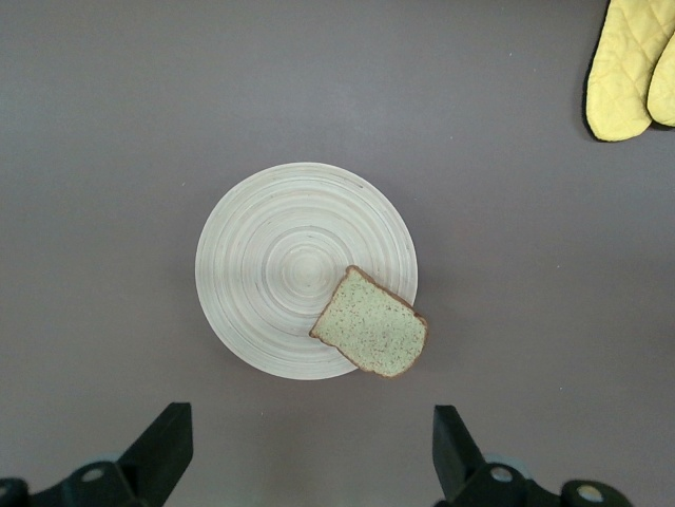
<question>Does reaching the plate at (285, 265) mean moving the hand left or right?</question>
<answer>left</answer>
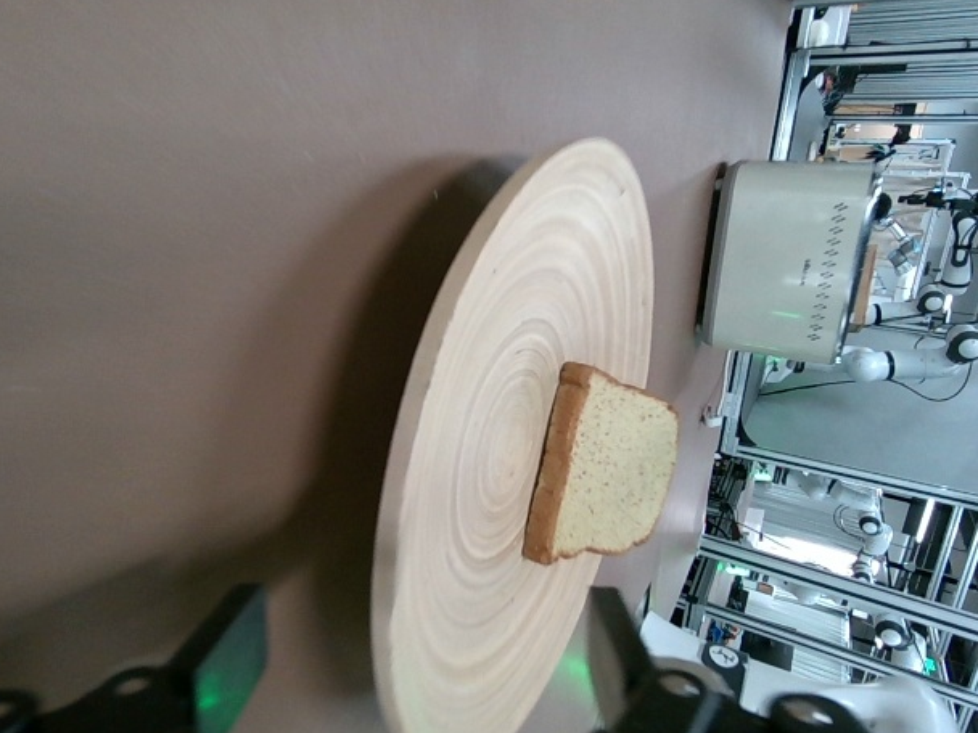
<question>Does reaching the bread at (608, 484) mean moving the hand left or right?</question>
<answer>right</answer>
